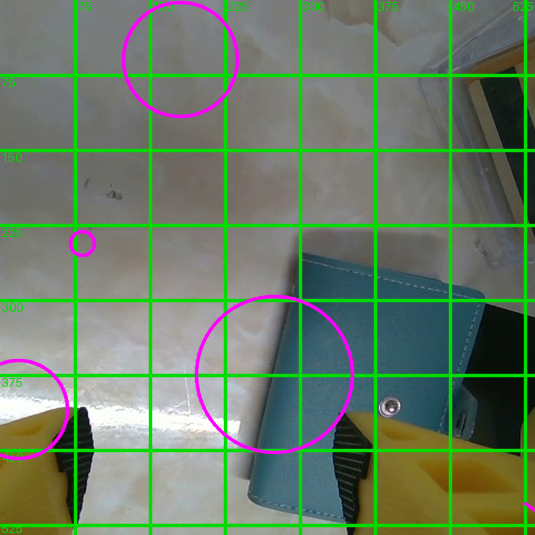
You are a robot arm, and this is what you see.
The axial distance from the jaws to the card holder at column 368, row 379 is 6.6 centimeters.
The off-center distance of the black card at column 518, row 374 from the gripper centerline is 12.8 centimeters right.
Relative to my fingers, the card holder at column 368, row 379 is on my right.
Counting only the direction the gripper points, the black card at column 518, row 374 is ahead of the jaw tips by 7.6 centimeters.
